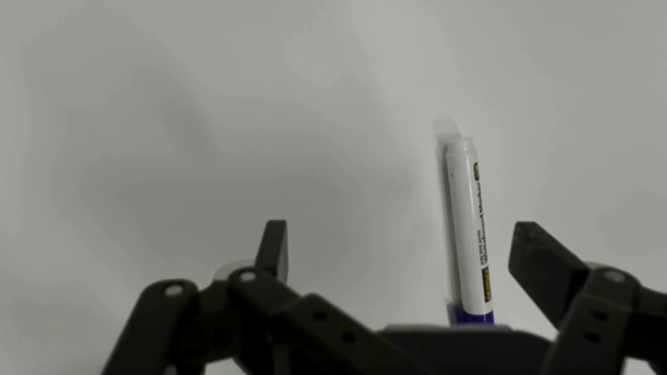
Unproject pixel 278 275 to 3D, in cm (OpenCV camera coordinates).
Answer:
(-1.7, 2.7, 13.0)

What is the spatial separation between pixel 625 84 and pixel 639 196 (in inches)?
2.59

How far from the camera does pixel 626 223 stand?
0.817 feet

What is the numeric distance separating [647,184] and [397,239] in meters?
0.15

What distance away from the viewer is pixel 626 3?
0.730ft

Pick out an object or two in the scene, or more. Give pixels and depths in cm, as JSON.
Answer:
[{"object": "marker", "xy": [471, 230], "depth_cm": 22.7}]

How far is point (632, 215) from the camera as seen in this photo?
0.815ft

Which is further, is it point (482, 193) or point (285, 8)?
point (482, 193)

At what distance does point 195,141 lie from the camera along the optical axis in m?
0.21

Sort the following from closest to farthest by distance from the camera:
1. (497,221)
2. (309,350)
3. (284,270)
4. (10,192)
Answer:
(309,350) < (284,270) < (10,192) < (497,221)

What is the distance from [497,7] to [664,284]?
7.78 inches

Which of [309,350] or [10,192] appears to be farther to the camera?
[10,192]

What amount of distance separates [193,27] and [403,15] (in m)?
0.10

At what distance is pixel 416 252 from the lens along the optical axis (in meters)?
0.23

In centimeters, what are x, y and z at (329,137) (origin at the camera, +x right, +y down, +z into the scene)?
(-0.2, -2.5, 21.5)

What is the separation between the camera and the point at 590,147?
236 mm

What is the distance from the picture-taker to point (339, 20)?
204mm

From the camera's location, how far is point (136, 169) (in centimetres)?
20.5
